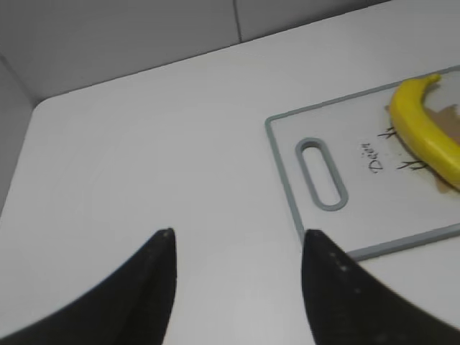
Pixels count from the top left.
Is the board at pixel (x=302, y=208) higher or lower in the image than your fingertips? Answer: In the image, the board at pixel (x=302, y=208) appears higher than the fingertips.
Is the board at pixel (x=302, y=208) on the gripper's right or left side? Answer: That's right.
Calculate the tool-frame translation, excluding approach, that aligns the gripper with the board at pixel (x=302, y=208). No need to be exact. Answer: Shift 8 cm right and 12 cm down.
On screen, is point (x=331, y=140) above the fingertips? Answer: Yes.
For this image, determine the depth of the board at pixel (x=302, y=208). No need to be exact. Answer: Roughly 41 cm from the viewpoint.
